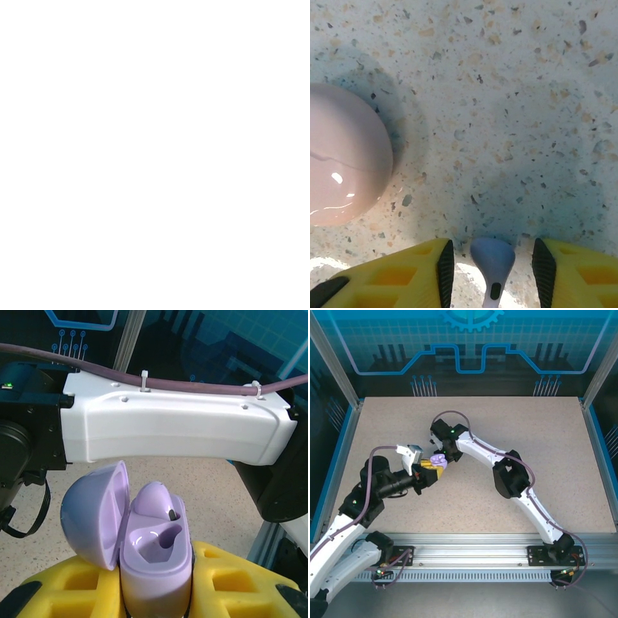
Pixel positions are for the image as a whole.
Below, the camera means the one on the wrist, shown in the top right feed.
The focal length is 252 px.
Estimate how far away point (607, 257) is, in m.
0.07
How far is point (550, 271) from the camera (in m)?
0.07
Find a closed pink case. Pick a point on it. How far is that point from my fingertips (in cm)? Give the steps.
Where the fingertips would meet: at (494, 249), depth ≈ 9.3 cm
Closed pink case: at (329, 154), depth ≈ 7.8 cm
Ahead = object depth - fingertip depth = 7.8 - 9.3 = -1.5 cm
Right of the fingertips ≈ -5.2 cm
Down from the fingertips ≈ -3.5 cm
Straight-line distance = √(ahead² + right² + down²) = √((-1.5)² + (-5.2)² + (-3.5)²) = 6.4 cm
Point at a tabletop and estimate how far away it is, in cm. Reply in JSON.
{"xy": [573, 96], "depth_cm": 8.2}
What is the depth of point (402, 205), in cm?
9.9
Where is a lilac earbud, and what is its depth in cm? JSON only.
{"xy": [493, 260], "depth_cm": 8.5}
